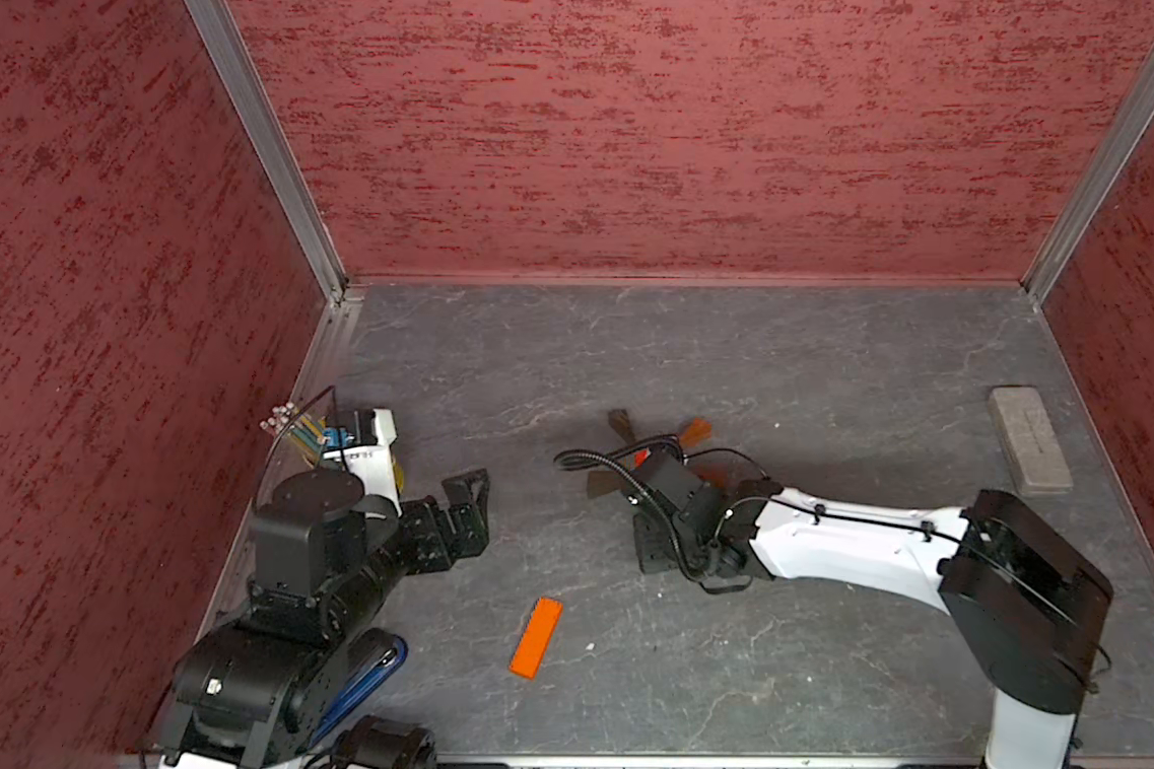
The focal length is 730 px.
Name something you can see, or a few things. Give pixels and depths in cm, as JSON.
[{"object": "orange flat block", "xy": [543, 620], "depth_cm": 87.2}, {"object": "grey rectangular eraser block", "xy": [1019, 411], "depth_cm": 103.7}, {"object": "blue stapler", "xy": [349, 703], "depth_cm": 80.7}]
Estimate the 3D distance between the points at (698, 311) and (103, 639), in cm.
85.6
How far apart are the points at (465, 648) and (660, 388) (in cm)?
44.8
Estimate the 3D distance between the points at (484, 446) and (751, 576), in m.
0.502
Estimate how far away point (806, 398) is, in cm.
108.7
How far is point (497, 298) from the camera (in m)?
1.213
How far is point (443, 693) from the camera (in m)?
0.829
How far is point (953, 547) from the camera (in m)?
0.503
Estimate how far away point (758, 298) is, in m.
1.225
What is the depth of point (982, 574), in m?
0.479
